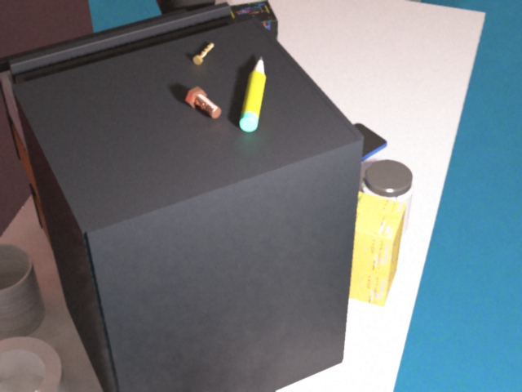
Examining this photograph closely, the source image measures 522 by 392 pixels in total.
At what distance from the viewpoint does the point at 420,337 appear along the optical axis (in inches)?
82.32

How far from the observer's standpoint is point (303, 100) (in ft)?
3.004

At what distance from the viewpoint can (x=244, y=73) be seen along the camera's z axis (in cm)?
95.0

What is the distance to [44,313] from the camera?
3.868 feet

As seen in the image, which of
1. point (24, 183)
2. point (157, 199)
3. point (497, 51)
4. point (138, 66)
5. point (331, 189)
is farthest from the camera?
point (497, 51)

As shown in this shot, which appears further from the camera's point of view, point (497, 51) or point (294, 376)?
point (497, 51)

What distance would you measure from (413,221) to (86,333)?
50.9cm

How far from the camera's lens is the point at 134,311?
0.877 m

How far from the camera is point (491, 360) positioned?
204.2 centimetres

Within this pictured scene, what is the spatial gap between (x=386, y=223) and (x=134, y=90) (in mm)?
370

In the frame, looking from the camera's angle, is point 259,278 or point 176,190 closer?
point 176,190

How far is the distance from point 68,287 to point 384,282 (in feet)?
1.305

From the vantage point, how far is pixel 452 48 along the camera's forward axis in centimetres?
161.5

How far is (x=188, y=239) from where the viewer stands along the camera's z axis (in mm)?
847

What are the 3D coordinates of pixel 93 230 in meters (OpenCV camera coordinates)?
(-0.147, 0.030, 0.785)

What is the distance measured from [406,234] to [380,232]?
0.188 m

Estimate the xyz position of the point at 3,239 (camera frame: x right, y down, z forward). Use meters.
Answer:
(-0.368, 0.062, 1.283)

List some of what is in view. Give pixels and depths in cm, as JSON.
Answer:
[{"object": "marker", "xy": [253, 98], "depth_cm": 89.2}, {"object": "box", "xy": [376, 248], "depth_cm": 111.5}]
